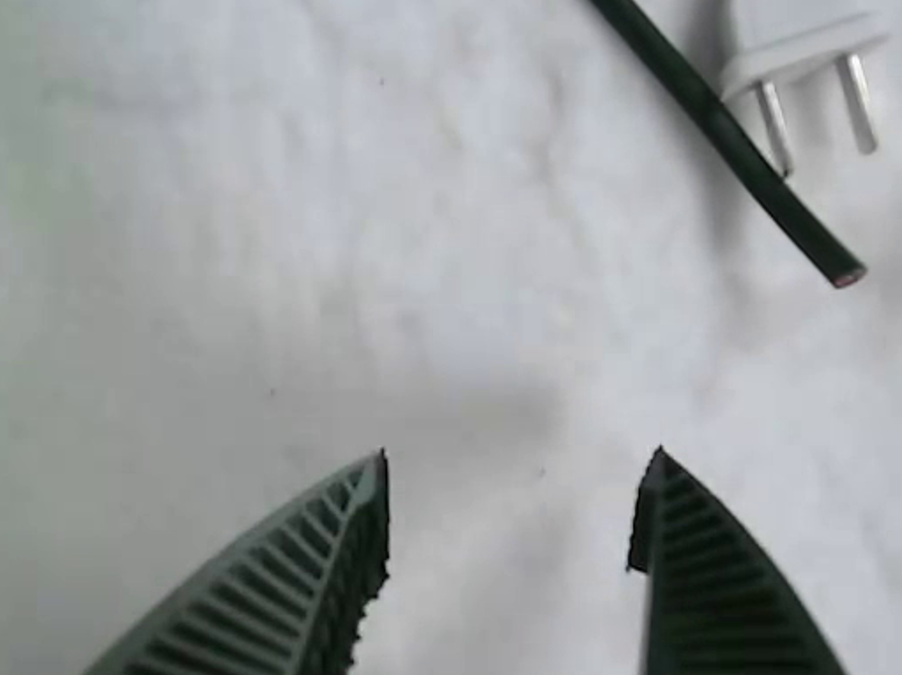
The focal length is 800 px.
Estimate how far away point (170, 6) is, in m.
0.144
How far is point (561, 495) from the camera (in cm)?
14.3
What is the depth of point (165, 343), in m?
0.153
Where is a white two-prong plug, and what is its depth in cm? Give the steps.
Pixel: (796, 22)
Opposite edges: (728, 40), (877, 44)
Apparent size = √((877 - 728)² + (44 - 40)²) = 149 px
Actual size ≈ 2.2 cm
Distance from the camera = focal length · actual size / apparent size = 800 · 2.2 / 149 = 11.8 cm
